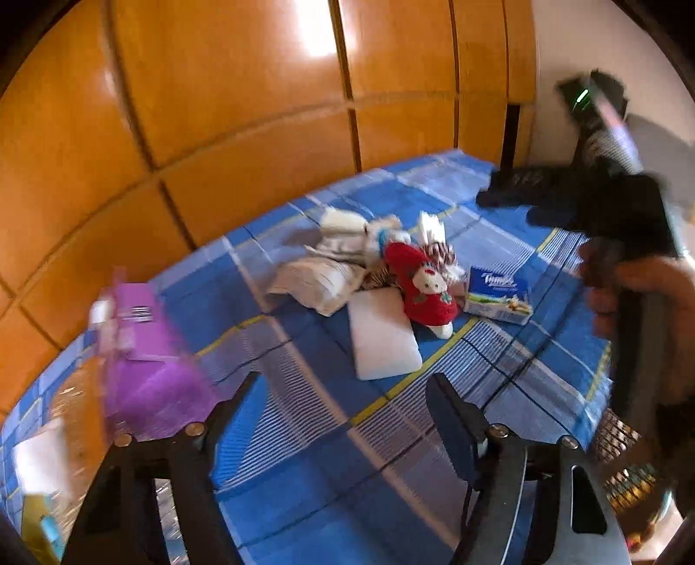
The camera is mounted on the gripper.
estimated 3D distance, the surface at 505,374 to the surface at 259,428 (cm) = 23
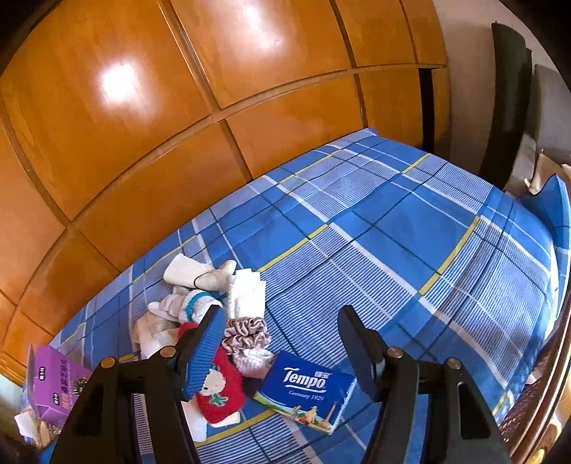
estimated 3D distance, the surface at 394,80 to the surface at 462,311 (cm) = 70
